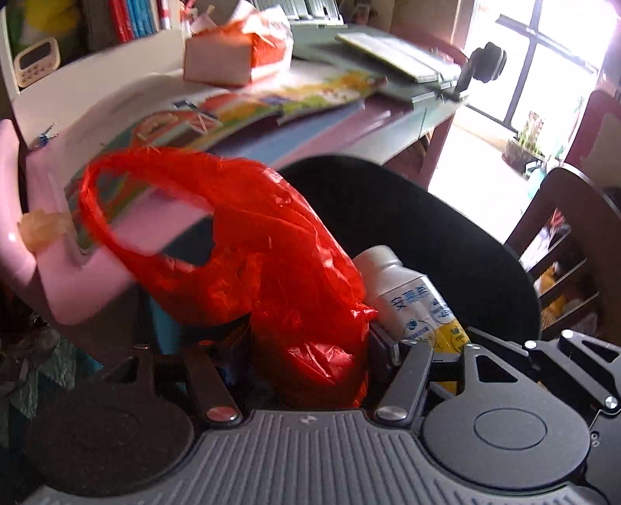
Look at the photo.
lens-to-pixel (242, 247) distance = 11.9 centimeters
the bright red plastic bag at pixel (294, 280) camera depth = 11.6 centimeters
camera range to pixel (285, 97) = 25.7 centimeters
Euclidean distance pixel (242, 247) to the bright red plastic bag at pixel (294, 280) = 2.6 centimeters
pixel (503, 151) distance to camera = 203.5 centimeters
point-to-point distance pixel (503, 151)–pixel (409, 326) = 272.0 centimeters
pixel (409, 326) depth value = 15.2 centimeters
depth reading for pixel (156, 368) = 7.9 centimeters
